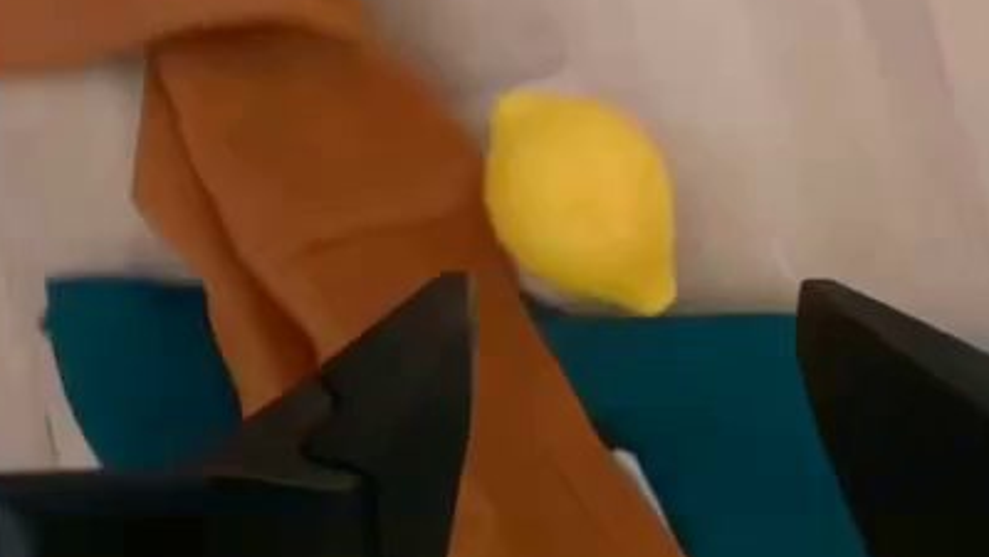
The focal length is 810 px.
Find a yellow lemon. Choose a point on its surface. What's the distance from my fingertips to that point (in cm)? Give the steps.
Where the fingertips would meet: pixel (630, 312), depth ≈ 10.9 cm
Yellow lemon: pixel (577, 191), depth ≈ 17.9 cm
Forward = object depth − fingertip depth = 17.9 − 10.9 = 7.0 cm
Right of the fingertips ≈ -0.5 cm
Down from the fingertips ≈ -1.5 cm
Straight-line distance = √(forward² + right² + down²) = √(7.0² + (-0.5)² + (-1.5)²) = 7.2 cm
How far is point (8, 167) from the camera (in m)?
0.252
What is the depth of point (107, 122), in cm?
24.6
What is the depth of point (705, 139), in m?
0.213
